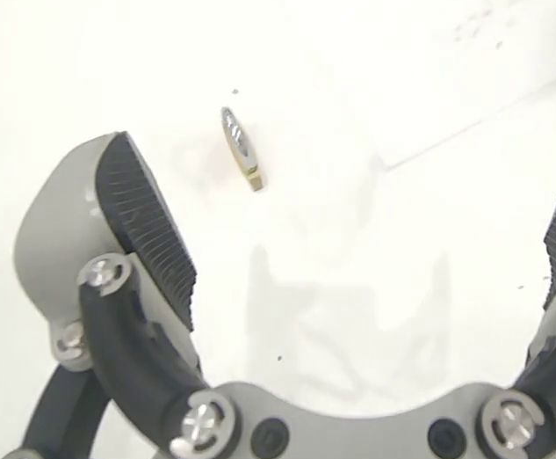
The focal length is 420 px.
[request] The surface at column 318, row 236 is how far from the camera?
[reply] 28.4 cm
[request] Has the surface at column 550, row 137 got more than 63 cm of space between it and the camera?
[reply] no
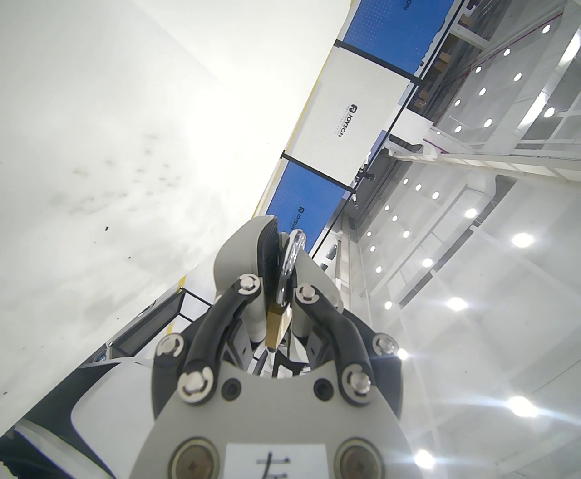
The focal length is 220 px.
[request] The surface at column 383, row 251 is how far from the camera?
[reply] 954.2 cm
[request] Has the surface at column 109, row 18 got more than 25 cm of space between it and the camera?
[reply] no
